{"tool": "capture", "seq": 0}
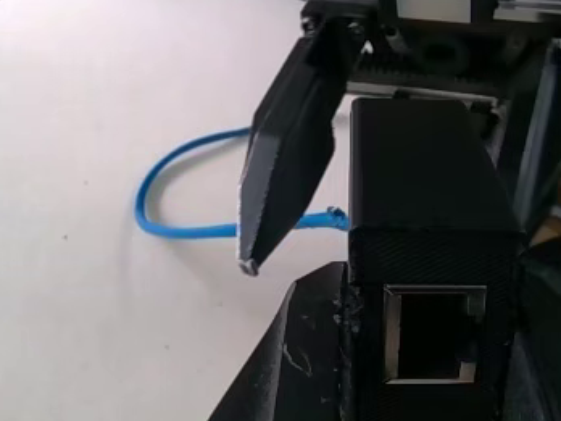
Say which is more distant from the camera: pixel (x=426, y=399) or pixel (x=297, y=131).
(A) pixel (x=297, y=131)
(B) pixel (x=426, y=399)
(A)

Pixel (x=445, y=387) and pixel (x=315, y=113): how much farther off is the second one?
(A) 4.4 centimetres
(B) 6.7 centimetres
(B)

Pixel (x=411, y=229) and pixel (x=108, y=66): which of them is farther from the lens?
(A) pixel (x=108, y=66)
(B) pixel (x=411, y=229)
(A)

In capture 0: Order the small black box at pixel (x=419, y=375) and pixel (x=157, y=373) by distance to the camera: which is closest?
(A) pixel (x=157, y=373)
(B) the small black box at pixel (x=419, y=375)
(B)

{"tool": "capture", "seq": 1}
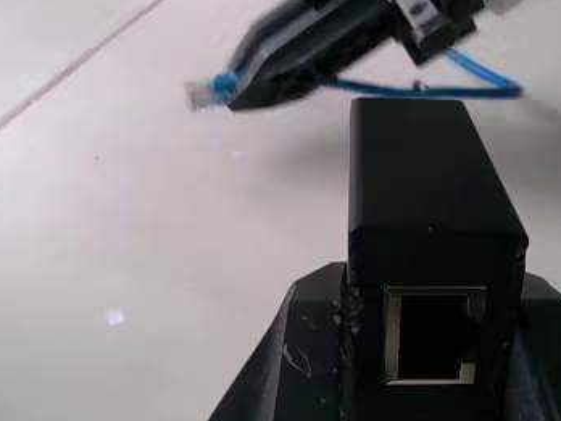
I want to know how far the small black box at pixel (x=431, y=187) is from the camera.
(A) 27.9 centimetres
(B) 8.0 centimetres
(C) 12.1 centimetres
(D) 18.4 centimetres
(B)

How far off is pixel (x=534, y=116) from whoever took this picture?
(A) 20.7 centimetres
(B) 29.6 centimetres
(B)

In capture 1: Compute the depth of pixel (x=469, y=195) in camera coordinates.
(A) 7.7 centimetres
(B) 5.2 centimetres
(A)

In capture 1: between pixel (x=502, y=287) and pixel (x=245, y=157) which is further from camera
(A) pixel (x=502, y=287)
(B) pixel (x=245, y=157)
(B)

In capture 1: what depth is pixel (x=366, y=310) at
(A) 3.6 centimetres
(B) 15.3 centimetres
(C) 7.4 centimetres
(C)

